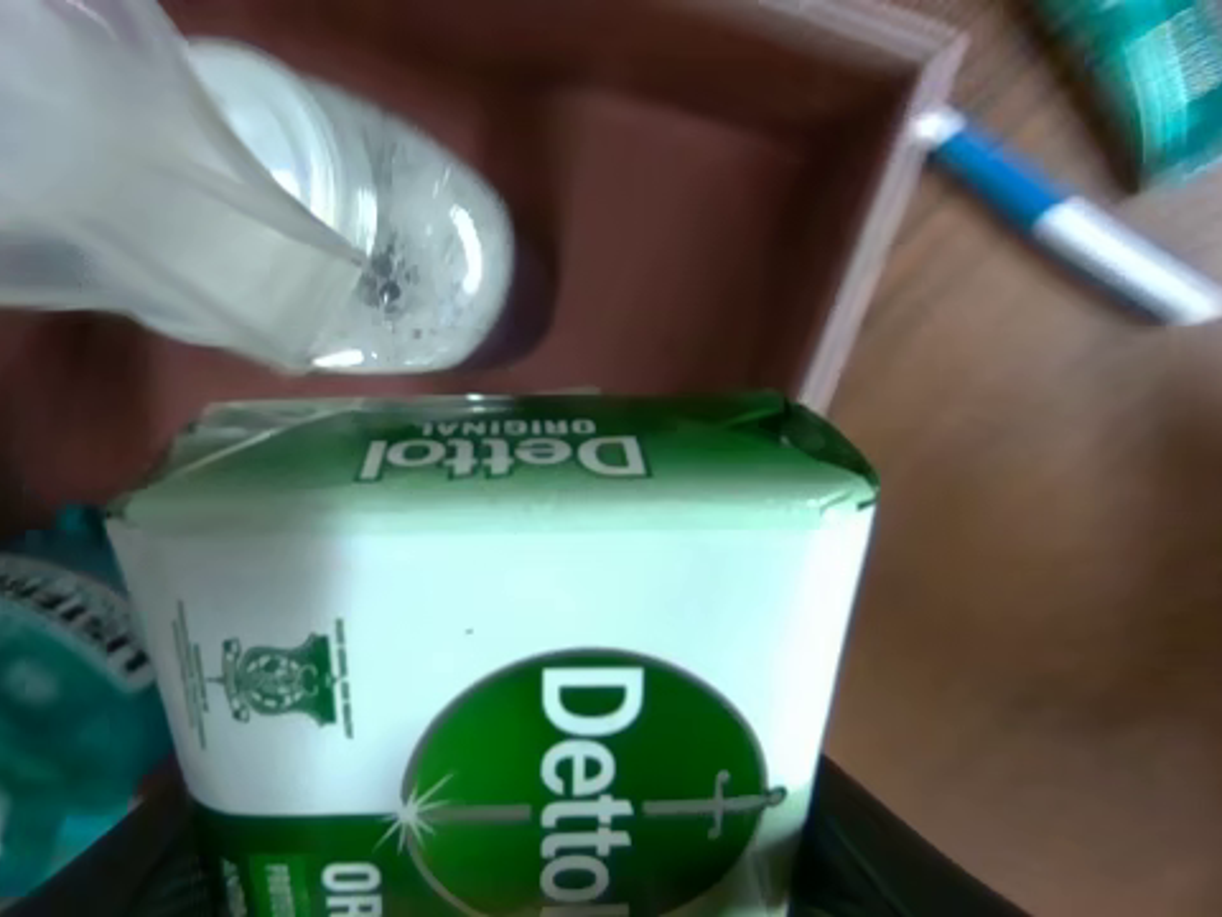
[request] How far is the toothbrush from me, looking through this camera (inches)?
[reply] It's about 8.2 inches away.
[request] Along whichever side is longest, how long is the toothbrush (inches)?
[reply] 3.5 inches end to end.
